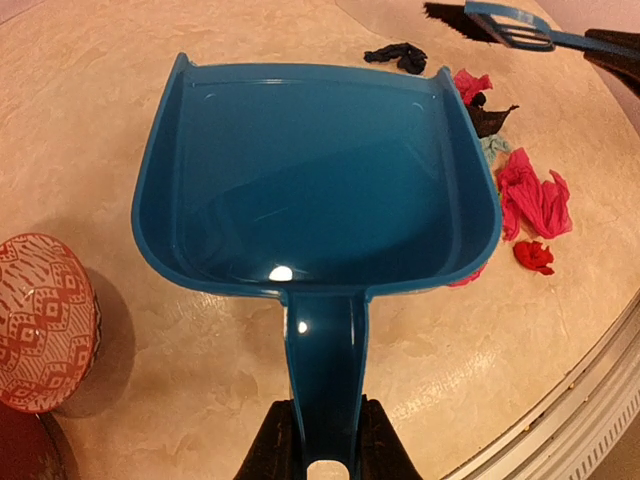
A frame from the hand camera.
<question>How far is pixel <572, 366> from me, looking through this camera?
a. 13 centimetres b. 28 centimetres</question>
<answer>b</answer>
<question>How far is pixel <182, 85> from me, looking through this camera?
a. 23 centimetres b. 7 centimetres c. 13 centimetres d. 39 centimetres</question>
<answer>c</answer>
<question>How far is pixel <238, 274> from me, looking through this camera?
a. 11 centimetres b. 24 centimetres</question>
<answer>a</answer>
